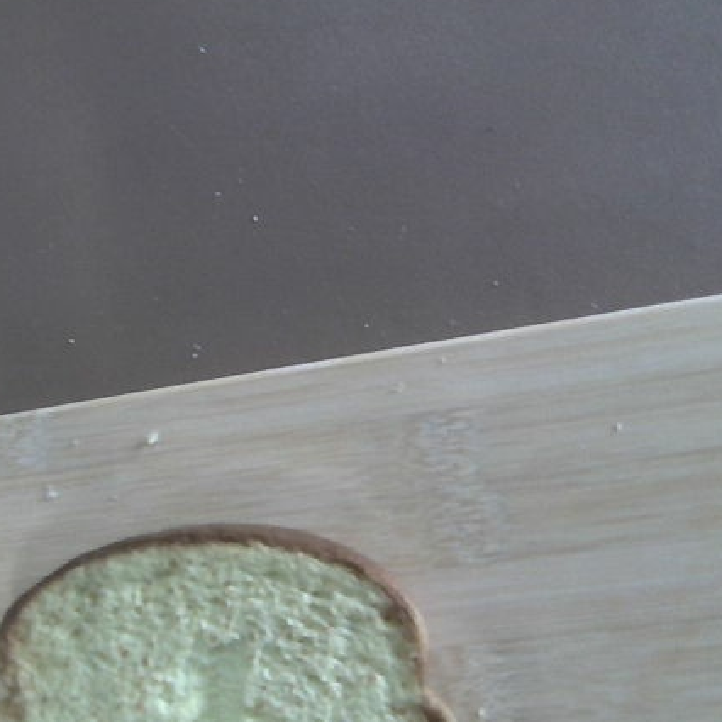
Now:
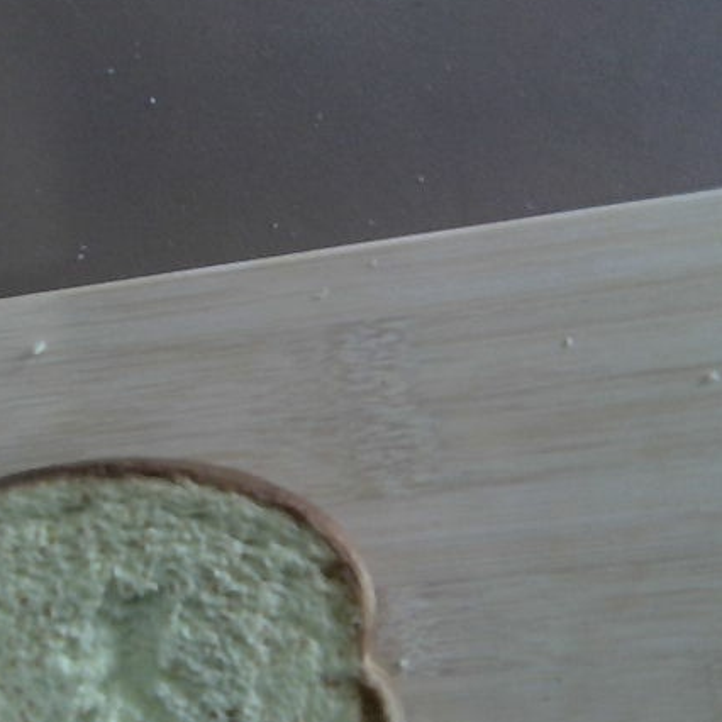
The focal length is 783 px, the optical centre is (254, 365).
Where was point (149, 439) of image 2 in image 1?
[251, 516]
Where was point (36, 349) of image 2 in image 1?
[150, 440]
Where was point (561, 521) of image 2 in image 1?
[617, 584]
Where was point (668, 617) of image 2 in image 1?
[716, 668]
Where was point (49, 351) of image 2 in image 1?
[162, 441]
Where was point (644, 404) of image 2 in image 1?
[687, 480]
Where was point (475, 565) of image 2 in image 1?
[542, 623]
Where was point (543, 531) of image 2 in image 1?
[601, 593]
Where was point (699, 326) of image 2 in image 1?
out of view
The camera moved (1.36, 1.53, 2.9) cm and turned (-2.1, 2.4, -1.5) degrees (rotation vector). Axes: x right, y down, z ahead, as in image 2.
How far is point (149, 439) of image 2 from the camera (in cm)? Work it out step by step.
In image 1: (251, 516)
Lens distortion: small
Without the rotation = (251, 516) rotated by (2.1, -2.4, 1.5) degrees = (215, 486)
Parallax in x = 215 - 149 = 66 px
Pixels from centre = 215 - 254 = -39 px
Depth = (focal length * move right - pixels from centre * move ahead) / parallax = (783 * 1.36 - (-39) * 2.9) / 66 = (1064.88 - (-113.1)) / 66 = 1177.98 / 66 = 17.8 cm
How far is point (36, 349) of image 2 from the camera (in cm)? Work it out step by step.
In image 1: (150, 440)
Lens distortion: small
Without the rotation = (150, 440) rotated by (2.1, -2.4, 1.5) degrees = (115, 408)
Parallax in x = 115 - 36 = 79 px
Pixels from centre = 115 - 254 = -139 px
Depth = (focal length * move right - pixels from centre * move ahead) / parallax = (783 * 1.36 - (-139) * 2.9) / 79 = (1064.88 - (-403.1)) / 79 = 1467.98 / 79 = 18.6 cm
